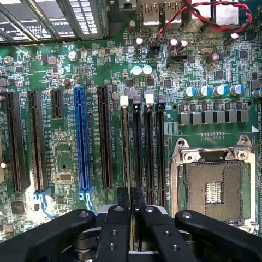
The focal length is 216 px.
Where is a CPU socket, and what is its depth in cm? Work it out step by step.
Location: (214, 188)
Edge pixels: (171, 179), (256, 179)
Size in the image = 256 - 171 = 85 px
True size ~ 7.8 cm
Distance from the camera = focal length * true size / size in the image = 216 * 7.8 / 85 = 19.8 cm
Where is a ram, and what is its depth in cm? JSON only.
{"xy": [126, 143], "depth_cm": 19.2}
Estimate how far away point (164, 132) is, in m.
0.20
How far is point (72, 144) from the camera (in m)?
0.20
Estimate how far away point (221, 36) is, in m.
0.18
